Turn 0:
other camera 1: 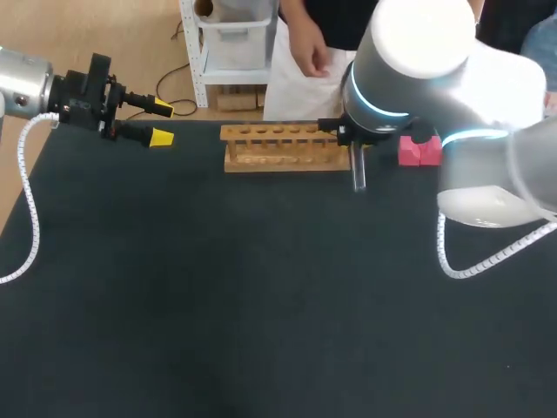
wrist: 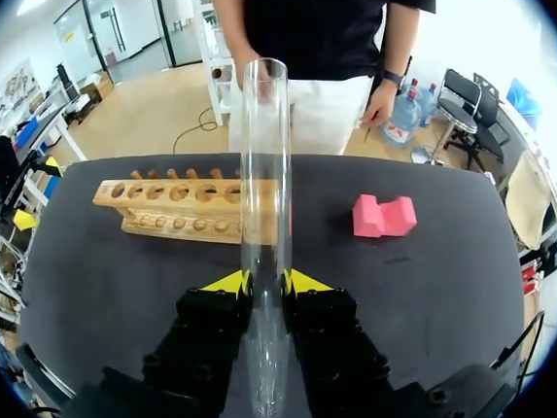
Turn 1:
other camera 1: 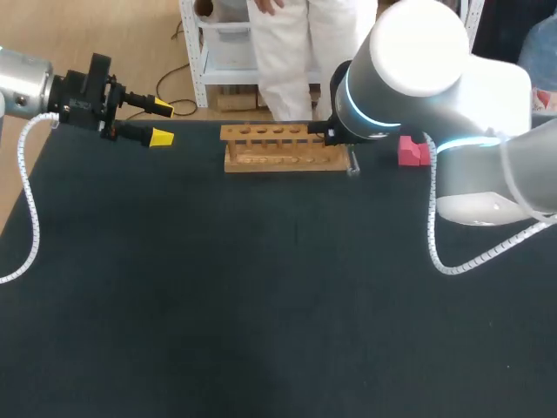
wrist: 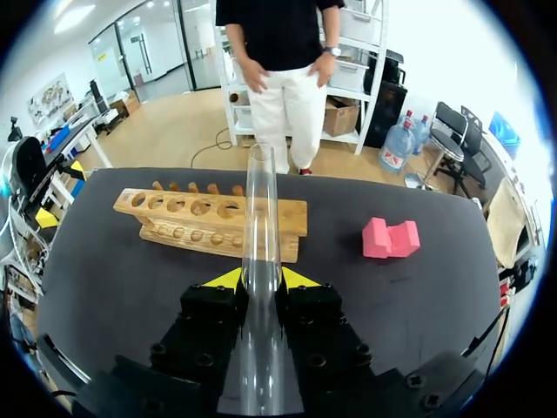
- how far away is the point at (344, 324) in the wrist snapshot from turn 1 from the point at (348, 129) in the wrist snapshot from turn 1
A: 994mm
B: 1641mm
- B: 1641mm
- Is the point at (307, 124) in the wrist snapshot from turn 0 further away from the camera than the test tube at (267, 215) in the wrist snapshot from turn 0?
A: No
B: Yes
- B: Yes
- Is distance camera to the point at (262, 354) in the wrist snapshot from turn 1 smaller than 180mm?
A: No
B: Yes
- B: Yes
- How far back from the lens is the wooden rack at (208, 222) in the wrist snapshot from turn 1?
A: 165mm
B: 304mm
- A: 165mm
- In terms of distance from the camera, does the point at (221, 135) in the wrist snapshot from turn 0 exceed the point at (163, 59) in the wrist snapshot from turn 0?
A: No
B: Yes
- A: No
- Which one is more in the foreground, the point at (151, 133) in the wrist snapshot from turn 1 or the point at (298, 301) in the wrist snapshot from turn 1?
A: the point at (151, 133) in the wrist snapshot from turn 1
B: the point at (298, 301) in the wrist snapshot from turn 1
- B: the point at (298, 301) in the wrist snapshot from turn 1
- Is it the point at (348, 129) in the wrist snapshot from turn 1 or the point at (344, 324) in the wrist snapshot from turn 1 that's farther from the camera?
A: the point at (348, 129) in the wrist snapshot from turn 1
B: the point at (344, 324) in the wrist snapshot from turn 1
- A: the point at (348, 129) in the wrist snapshot from turn 1
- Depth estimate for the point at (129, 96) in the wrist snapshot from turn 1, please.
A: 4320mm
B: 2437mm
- B: 2437mm
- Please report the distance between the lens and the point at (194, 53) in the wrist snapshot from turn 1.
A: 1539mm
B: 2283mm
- B: 2283mm
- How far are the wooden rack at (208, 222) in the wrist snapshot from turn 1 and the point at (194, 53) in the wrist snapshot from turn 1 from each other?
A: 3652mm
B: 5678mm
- A: 3652mm
